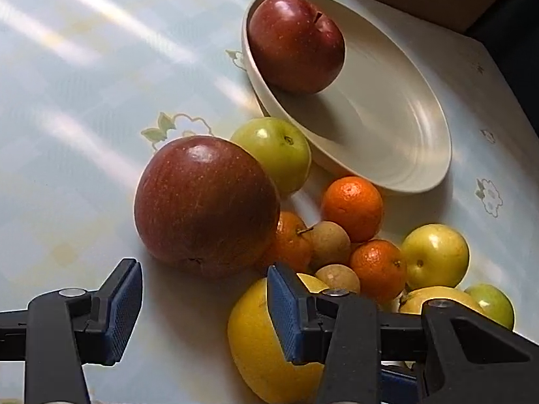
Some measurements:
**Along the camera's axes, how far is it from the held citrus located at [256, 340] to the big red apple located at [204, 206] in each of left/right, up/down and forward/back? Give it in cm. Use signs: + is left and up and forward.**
[2, 6, 0]

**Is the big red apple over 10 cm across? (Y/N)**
N

